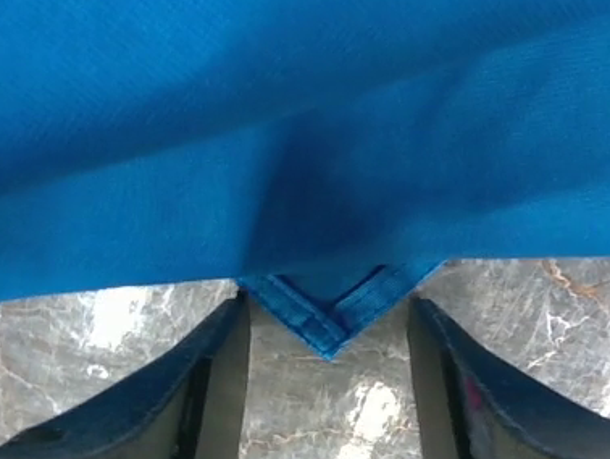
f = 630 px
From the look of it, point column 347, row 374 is 15.7 cm from the camera.
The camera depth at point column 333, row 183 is 13.5 cm.
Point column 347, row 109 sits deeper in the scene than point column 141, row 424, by 5.3 cm.
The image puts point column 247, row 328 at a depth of 13.7 cm.
